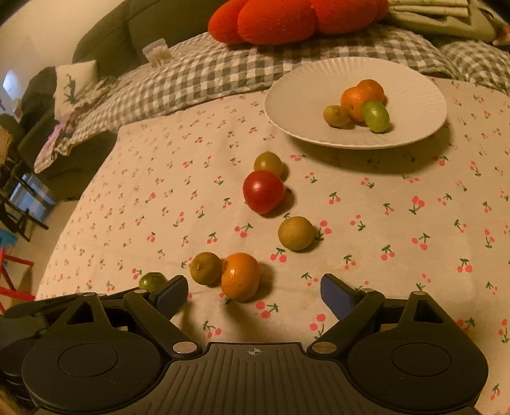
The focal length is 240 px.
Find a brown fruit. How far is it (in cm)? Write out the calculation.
Pixel: (295, 232)
Edge pixels: (284, 220), (309, 247)
Size in pixels = √((309 - 284)² + (247 - 220)²) = 37 px
Physical size ≈ 2.8 cm
Depth = focal length × physical size / size in pixels = 240 × 2.8 / 37 = 18.2 cm
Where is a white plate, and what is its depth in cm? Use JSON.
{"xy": [414, 96], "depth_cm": 20.6}
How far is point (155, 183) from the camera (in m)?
0.310
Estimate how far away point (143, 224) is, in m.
0.271
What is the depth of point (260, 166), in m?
0.226
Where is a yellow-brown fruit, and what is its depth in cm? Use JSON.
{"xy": [206, 267], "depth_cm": 18.2}
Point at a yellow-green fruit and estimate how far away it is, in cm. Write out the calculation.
Pixel: (268, 163)
Edge pixels: (255, 159), (283, 167)
Size in pixels = √((283 - 255)² + (167 - 159)²) = 29 px
Physical size ≈ 2.9 cm
Depth = focal length × physical size / size in pixels = 240 × 2.9 / 29 = 24.0 cm
